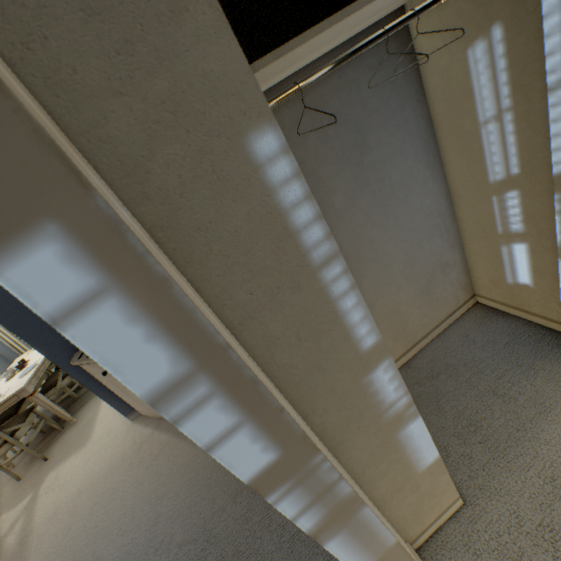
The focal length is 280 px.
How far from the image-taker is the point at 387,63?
1.27 metres

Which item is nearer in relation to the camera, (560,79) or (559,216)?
(560,79)

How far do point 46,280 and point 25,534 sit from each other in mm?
3587

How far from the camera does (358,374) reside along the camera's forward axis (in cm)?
76

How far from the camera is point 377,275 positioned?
1.60m

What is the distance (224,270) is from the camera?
0.54 meters

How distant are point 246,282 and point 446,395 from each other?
160 cm

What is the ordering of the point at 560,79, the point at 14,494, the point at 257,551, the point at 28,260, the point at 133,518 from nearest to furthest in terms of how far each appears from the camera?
the point at 28,260 < the point at 560,79 < the point at 257,551 < the point at 133,518 < the point at 14,494

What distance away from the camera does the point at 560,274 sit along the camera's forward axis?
1200 mm

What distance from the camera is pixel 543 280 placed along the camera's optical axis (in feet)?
4.81

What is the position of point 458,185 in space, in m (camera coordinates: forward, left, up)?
(1.54, -0.98, 0.52)

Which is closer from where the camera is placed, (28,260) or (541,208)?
(28,260)

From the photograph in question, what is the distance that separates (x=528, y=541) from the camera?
1.06 m

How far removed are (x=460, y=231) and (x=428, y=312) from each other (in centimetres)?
54

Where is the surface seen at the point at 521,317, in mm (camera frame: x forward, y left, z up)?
(1744, -1496, -232)

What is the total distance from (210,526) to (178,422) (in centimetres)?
176

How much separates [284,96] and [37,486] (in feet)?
13.9

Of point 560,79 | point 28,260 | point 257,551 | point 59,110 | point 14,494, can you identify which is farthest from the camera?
point 14,494

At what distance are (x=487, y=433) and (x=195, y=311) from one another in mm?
1644

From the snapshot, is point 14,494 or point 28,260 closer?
point 28,260

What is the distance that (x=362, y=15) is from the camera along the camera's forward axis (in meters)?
0.82

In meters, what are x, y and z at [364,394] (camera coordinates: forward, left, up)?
(0.79, -0.24, -0.32)

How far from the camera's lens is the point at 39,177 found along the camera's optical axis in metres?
0.33
